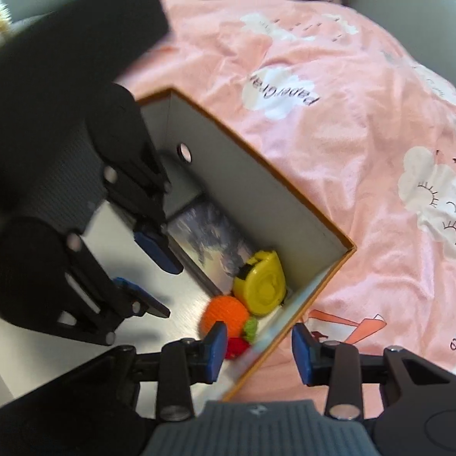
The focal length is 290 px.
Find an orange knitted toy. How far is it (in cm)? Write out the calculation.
Pixel: (223, 308)
Endpoints: (202, 315), (249, 318)
Size in pixels = sqrt((249 - 202)**2 + (318 - 315)**2) = 47 px
Physical size ~ 3.9 cm
Depth = focal length * physical size / size in pixels = 290 * 3.9 / 47 = 24.1 cm
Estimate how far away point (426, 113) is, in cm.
42.5
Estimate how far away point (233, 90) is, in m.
0.406
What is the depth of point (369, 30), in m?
0.728
